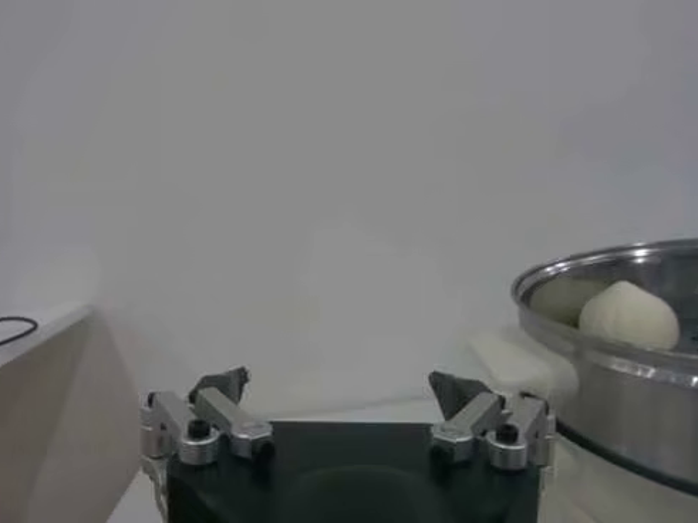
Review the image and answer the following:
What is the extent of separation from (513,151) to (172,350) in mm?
538

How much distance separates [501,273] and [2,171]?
27.72 inches

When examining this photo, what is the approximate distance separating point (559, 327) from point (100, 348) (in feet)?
2.027

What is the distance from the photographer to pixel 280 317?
647 millimetres

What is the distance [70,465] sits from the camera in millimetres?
689

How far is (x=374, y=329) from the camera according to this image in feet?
2.128

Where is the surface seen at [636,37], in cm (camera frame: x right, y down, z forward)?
(35.1, -27.4, 59.0)

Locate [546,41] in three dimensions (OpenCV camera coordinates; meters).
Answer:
(0.245, -0.273, 0.594)

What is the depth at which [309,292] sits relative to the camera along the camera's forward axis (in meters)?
0.642

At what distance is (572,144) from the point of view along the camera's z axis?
0.611 m

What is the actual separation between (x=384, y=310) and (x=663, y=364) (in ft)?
1.379

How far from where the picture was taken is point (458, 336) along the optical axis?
0.650 meters

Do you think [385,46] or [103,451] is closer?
[385,46]

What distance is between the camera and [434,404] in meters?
0.640

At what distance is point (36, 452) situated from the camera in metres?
0.686

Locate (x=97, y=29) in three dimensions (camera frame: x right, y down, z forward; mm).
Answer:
(-335, -309, 599)

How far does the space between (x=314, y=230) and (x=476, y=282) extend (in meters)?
0.228

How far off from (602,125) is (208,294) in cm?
56.2

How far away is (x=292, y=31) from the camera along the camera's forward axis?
23.51 inches
